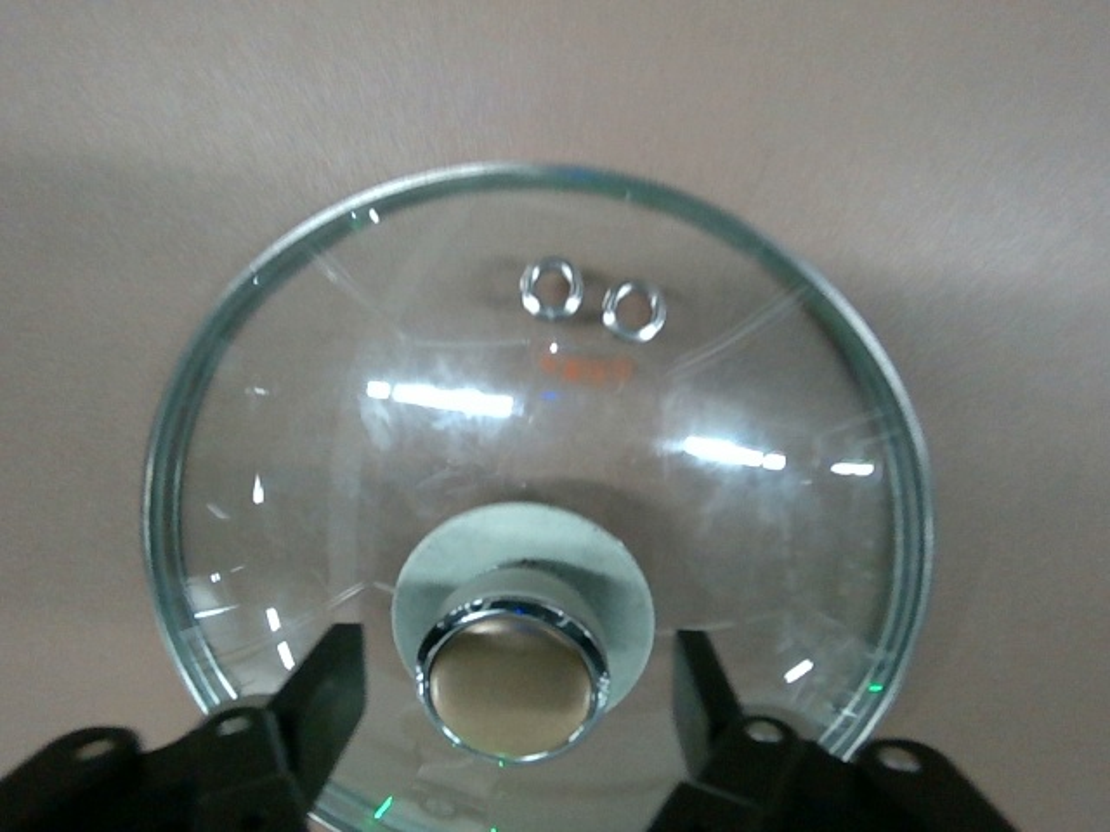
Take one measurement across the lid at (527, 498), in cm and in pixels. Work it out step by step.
Physical size ≈ 23.9 cm
Opposite edges: (146, 498), (928, 498)
Apparent size = 928 - 146 = 782 px
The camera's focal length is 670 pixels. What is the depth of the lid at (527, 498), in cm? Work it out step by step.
Depth = focal length · physical size / apparent size = 670 · 23.9 / 782 = 20.5 cm
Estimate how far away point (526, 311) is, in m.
0.19
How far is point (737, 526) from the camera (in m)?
0.20
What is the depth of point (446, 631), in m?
0.15
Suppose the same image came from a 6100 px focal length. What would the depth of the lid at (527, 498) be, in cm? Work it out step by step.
Depth = focal length · physical size / apparent size = 6100 · 23.9 / 782 = 186.4 cm
